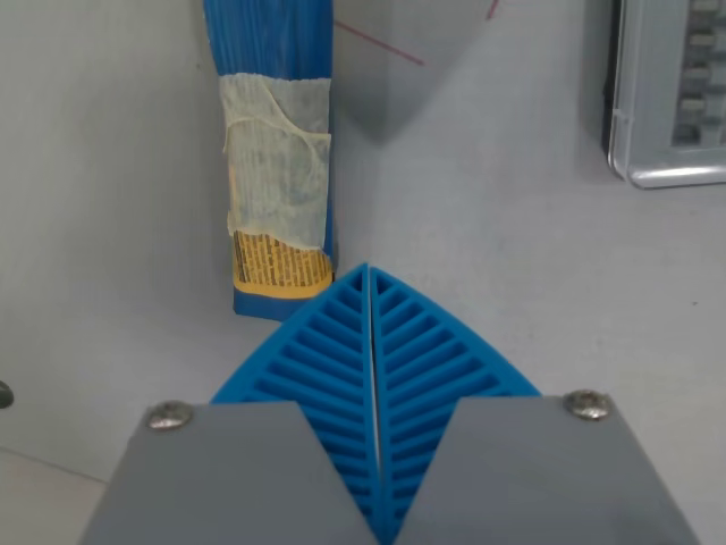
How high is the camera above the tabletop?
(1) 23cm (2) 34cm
1

